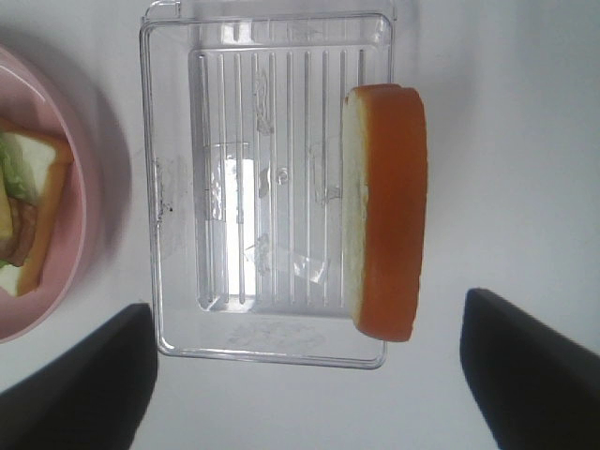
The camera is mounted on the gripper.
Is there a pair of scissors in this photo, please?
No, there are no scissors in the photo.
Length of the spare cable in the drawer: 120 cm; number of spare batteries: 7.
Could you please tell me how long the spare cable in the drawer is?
The spare cable in the drawer is 120 cm long.
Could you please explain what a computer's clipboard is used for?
A clipboard temporarily holds copied or cut data so that it can be pasted elsewhere.
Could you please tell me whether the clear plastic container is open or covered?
The clear plastic container is open.
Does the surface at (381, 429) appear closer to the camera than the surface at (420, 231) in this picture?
no
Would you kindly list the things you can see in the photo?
Clear plastic container, bread slice, pink dish, sandwich, dark gripper fingers, pale tabletop
